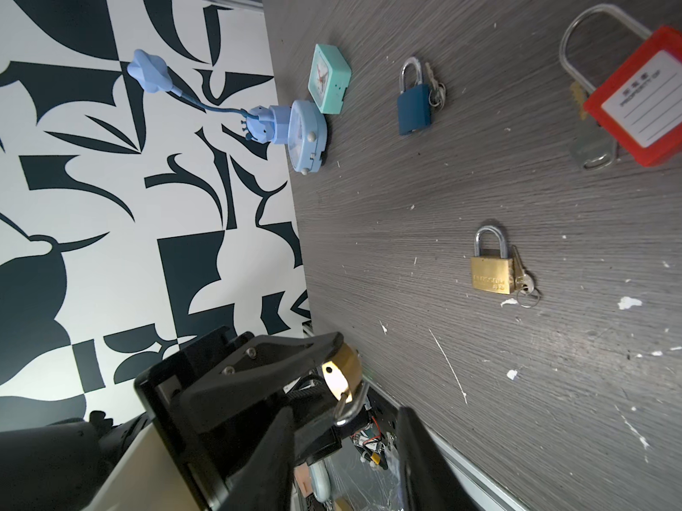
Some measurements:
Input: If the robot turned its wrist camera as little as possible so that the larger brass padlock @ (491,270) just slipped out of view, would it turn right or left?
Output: left
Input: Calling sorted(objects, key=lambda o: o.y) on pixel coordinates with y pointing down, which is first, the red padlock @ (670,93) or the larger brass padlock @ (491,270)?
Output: the red padlock
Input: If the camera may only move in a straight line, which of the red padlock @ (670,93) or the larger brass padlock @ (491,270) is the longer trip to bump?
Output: the larger brass padlock
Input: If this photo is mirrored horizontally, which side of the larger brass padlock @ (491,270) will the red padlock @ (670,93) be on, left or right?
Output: left
